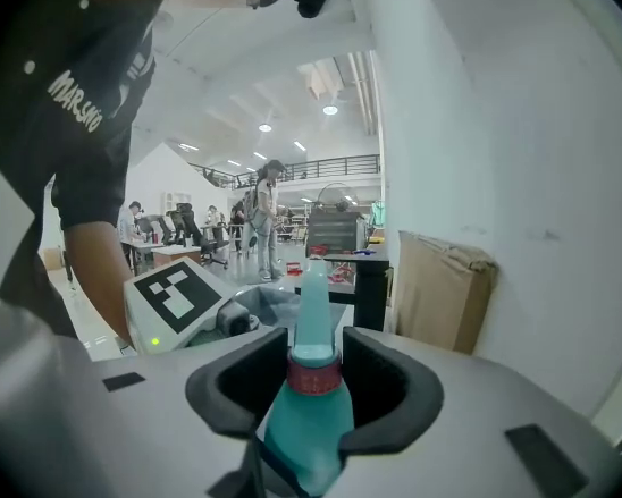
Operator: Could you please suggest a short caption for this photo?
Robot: Gripper view inside a busy workshop
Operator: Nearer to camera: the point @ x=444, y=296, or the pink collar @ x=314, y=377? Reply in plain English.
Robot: In this photo, of the point @ x=444, y=296 and the pink collar @ x=314, y=377, the one closer to the camera is the pink collar.
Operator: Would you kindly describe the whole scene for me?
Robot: A gripper with dark jaws is around a teal object with a reddish band in the foreground. Beyond it is a bright indoor workspace with several people, tables and a railed upper level. A person in dark clothing stands close by on the left, and a brown package leans against the white wall on the right.
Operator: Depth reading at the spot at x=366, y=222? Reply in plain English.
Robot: Seen from the camera, the spot at x=366, y=222 lies at a depth of 154.9 centimeters.
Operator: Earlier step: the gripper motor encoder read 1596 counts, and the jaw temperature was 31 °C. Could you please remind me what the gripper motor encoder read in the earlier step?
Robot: The gripper motor encoder read 1596 counts.
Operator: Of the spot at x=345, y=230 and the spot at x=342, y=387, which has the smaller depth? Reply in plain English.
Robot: Between the spot at x=345, y=230 and the spot at x=342, y=387, the one that comes first in depth is the spot at x=342, y=387.
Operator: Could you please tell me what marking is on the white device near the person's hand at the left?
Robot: A black-and-white square fiducial-style marker
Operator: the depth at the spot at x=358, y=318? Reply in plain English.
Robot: In camera coordinates, the spot at x=358, y=318 has a depth of 26.6 centimeters.
